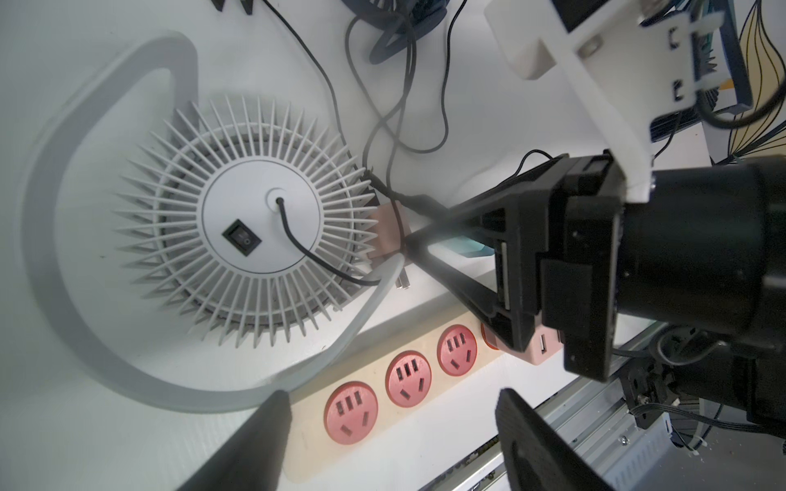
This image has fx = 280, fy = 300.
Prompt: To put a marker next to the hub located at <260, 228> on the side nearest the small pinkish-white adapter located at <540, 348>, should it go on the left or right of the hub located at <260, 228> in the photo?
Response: Right

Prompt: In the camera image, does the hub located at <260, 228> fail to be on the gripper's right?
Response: Yes

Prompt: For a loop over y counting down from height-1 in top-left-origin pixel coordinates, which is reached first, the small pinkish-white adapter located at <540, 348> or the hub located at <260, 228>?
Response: The small pinkish-white adapter

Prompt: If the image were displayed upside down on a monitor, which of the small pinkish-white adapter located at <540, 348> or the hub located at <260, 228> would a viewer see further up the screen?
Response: The small pinkish-white adapter

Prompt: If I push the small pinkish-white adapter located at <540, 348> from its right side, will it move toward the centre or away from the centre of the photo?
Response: Toward the centre

